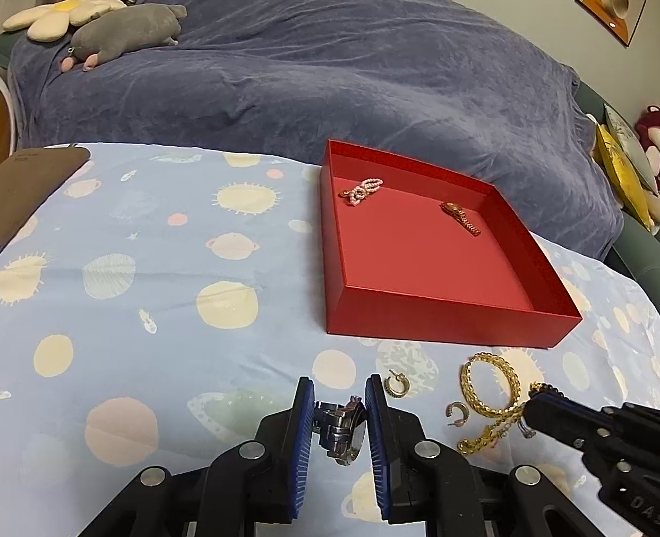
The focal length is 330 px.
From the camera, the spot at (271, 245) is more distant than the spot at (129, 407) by 128 mm.
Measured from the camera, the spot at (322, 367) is 209 mm away.
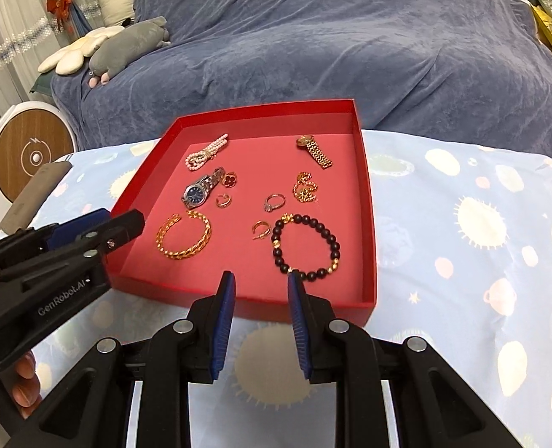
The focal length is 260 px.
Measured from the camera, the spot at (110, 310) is 206 mm away.
